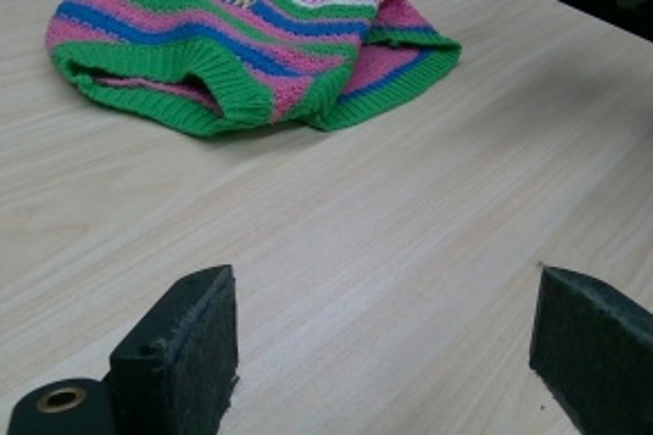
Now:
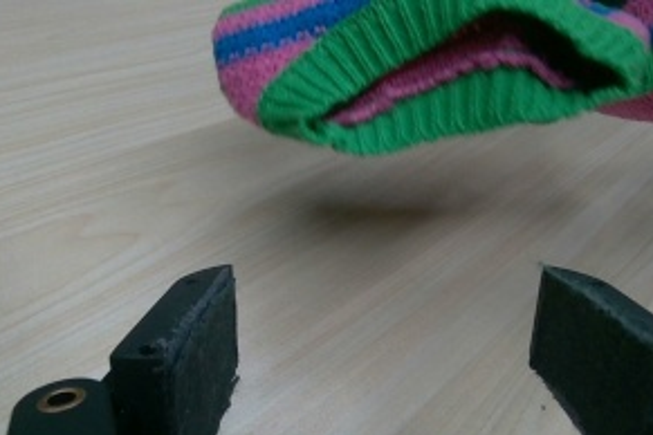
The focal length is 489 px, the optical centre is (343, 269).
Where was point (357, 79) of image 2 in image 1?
moved
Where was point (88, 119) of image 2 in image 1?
[34, 103]
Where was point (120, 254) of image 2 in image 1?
[67, 248]
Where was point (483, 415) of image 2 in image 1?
[458, 405]
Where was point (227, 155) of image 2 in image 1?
[186, 136]
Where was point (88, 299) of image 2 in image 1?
[32, 298]
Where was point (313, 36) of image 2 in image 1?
moved
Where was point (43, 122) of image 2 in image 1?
out of view
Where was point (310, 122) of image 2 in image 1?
moved
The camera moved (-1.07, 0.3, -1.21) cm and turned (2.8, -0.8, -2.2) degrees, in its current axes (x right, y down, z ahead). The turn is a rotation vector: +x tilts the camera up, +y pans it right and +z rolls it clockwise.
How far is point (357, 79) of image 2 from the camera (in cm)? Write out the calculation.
In image 1: it moved, so can't triangulate
Depth ≈ 15.9 cm
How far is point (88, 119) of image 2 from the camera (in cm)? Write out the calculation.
In image 1: (34, 103)
Lens distortion: small
Without the rotation = (34, 103) rotated by (-2.8, 0.8, 2.2) degrees = (54, 119)
Parallax in x = 54 − 88 = -34 px
Pixels from centre = 54 − 343 = -289 px
Depth = (focal length × move right − pixels from centre × move ahead) ÷ parallax = (489 × (-1.07) − (-289) × (-1.21)) ÷ (-34) = (-523.23 − 349.69) ÷ (-34) = -872.92 ÷ (-34) = 25.7 cm
